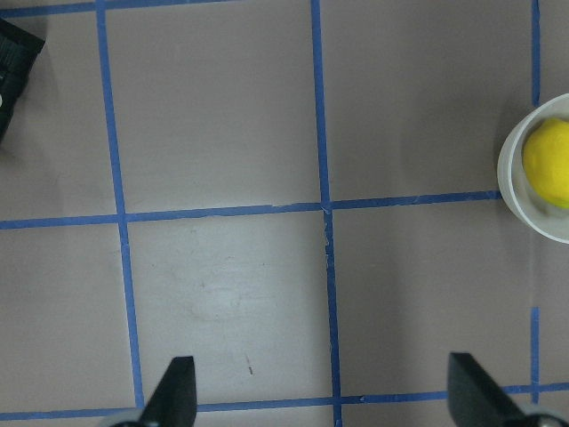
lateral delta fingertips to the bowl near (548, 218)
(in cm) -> right: 28.6
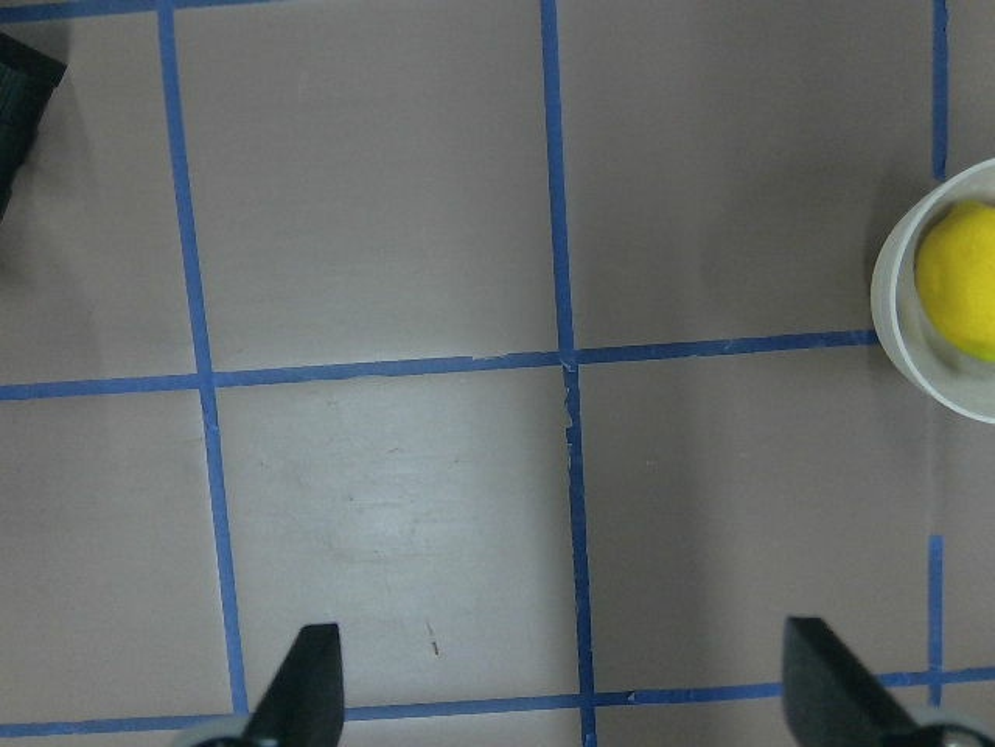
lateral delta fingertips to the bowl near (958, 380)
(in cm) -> right: 27.9
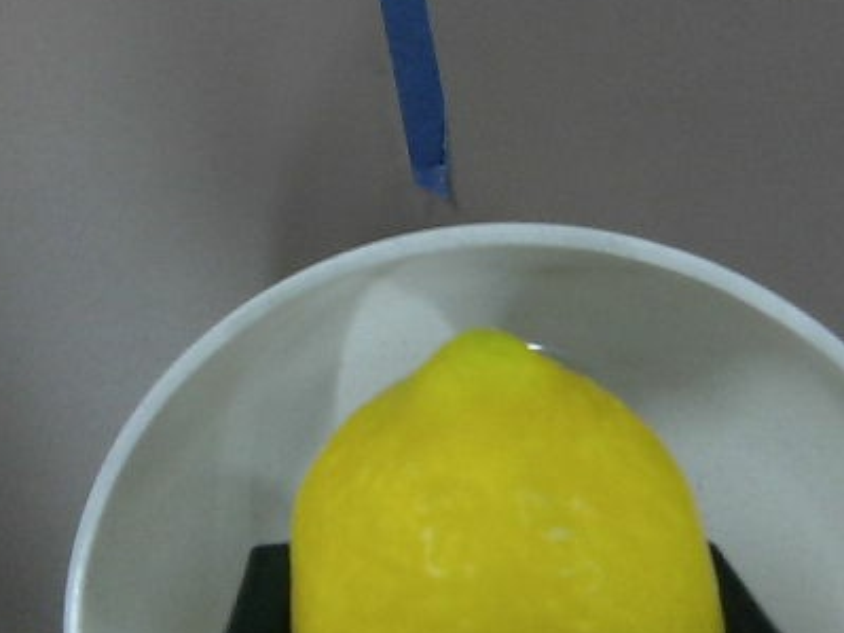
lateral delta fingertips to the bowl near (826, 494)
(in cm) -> right: 7.0
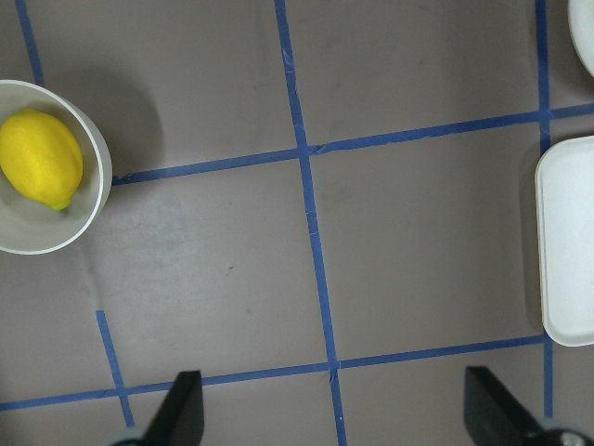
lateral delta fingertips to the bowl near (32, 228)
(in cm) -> left: 27.2
